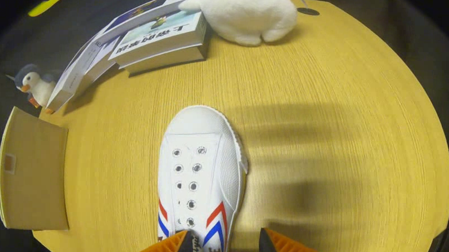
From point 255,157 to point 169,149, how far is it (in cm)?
9.5

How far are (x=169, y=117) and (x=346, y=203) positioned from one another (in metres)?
0.265

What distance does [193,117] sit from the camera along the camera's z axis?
188 mm

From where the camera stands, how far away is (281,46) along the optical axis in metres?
0.277

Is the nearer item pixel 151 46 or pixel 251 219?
pixel 251 219

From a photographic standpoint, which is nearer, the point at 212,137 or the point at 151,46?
the point at 212,137

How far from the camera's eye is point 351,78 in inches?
8.83

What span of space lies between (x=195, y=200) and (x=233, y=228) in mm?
68

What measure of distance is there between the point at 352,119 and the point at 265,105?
12.0 cm

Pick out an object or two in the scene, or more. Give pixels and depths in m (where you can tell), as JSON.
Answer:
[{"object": "round wooden table", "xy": [352, 137], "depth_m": 0.187}, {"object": "tan cardboard storage box", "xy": [30, 171]}, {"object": "white plush duck", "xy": [247, 4]}, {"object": "small penguin toy", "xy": [33, 83]}]

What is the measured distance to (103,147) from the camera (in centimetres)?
27.0

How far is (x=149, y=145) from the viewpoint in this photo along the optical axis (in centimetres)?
24.5

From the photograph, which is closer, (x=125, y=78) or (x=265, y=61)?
(x=265, y=61)

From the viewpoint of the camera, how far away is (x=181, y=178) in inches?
6.22

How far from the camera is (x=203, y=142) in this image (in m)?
0.170

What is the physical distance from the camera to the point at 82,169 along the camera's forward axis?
267mm

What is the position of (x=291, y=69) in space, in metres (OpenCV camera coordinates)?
(0.098, -0.101, 0.250)

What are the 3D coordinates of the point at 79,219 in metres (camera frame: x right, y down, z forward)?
(-0.283, 0.184, 0.221)
